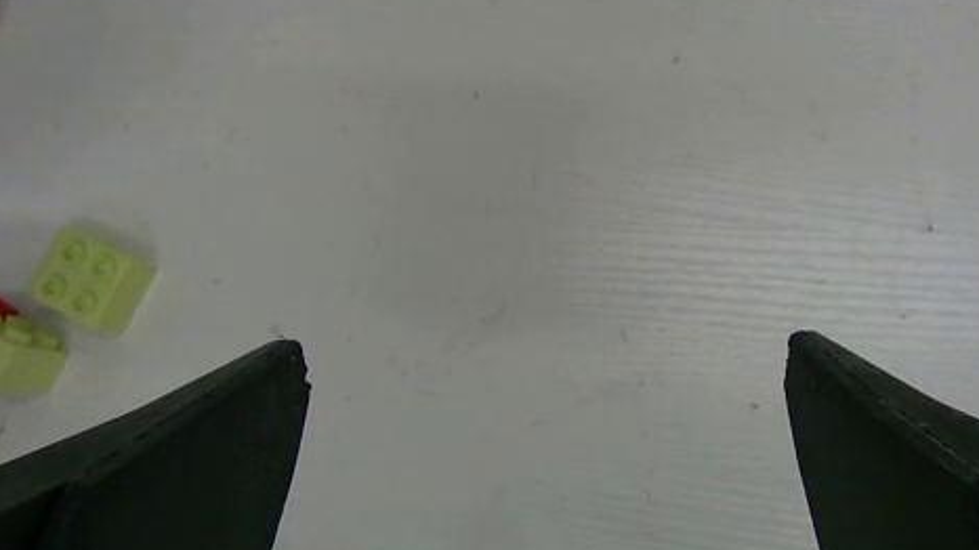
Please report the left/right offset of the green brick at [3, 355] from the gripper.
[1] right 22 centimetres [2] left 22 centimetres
[2]
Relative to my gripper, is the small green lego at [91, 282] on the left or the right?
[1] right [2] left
[2]
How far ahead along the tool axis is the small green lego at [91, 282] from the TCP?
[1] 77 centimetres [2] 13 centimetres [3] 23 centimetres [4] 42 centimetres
[2]
